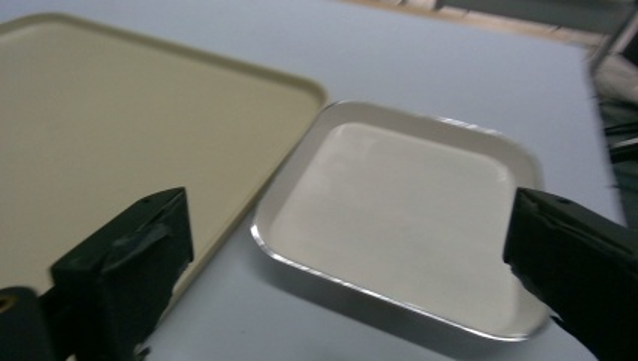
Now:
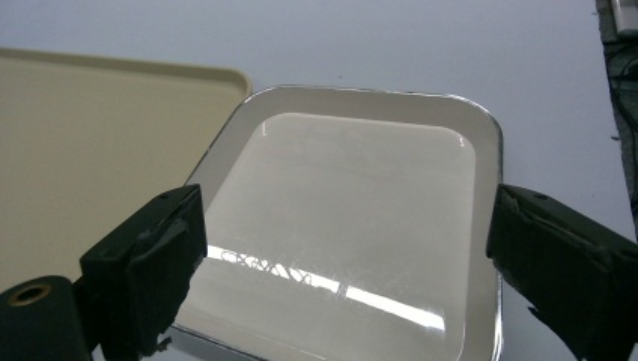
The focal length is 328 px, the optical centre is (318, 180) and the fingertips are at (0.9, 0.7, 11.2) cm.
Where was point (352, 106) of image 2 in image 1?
[415, 127]
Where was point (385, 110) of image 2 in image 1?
[442, 135]
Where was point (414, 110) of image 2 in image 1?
[467, 140]
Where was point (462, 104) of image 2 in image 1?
[507, 141]
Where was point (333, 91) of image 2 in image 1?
[400, 112]
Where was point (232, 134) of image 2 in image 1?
[314, 135]
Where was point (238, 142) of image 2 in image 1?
[318, 139]
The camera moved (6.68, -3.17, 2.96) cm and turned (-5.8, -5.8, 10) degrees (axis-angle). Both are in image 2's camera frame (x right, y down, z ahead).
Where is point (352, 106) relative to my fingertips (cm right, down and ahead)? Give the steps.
Match in image 1: (415, 127)
Lens distortion: small
Corrected for the turn = (415, 127) rotated by (5.8, 5.8, -10) degrees = (441, 70)
Parallax in x = 441 - 352 = 89 px
Pixels from centre = 441 - 318 = 123 px
Depth = (focal length × move right - pixels from centre × move ahead) / parallax = (328 × 6.68 - 123 × 2.96) / 89 = (2191.04 - 364.08) / 89 = 1826.96 / 89 = 20.5 cm
Right of the camera = (x - centre x) × depth / focal length = (352 - 318) × 20.5 / 328 = 2.1 cm
Down from the camera = (y - centre y) × depth / focal length = (106 - 180) × 20.5 / 328 = -4.6 cm
From the fingertips = (right, down, depth) - fingertips = (2.1, -4.6, 20.5) - (0.9, 0.7, 11.2) = (1.2, -5.3, 9.3) cm
Would the fingertips close on that exact spot? no
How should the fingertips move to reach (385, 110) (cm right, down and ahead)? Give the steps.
Match in image 1: (442, 135)
Lens distortion: small
Corrected for the turn = (442, 135) rotated by (5.8, 5.8, -10) degrees = (471, 72)
Parallax in x = 471 - 385 = 86 px
Pixels from centre = 471 - 318 = 153 px
Depth = (focal length × move right - pixels from centre × move ahead) / parallax = (328 × 6.68 - 153 × 2.96) / 86 = (2191.04 - 452.88) / 86 = 1738.16 / 86 = 20.2 cm
Right of the camera = (x - centre x) × depth / focal length = (385 - 318) × 20.2 / 328 = 4.1 cm
Down from the camera = (y - centre y) × depth / focal length = (110 - 180) × 20.2 / 328 = -4.3 cm
From the fingertips = (right, down, depth) - fingertips = (4.1, -4.3, 20.2) - (0.9, 0.7, 11.2) = (3.2, -5.0, 9.0) cm
Would the fingertips close on that exact spot? no
